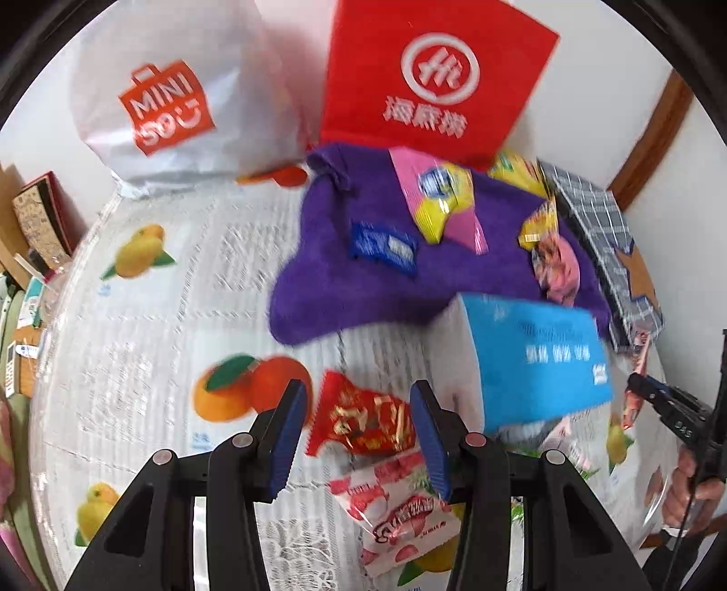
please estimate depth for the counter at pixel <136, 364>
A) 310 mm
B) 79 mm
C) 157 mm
C
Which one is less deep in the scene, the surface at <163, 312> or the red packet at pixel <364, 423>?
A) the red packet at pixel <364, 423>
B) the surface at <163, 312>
A
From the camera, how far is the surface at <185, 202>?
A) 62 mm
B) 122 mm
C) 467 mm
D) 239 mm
D
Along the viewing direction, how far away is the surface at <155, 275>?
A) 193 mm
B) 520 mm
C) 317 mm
A
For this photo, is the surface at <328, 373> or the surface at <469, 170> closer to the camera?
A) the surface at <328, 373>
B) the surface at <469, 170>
A
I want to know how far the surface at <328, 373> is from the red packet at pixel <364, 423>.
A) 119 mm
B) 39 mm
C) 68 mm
B
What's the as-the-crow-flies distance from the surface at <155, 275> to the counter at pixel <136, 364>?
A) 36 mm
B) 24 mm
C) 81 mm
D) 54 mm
C
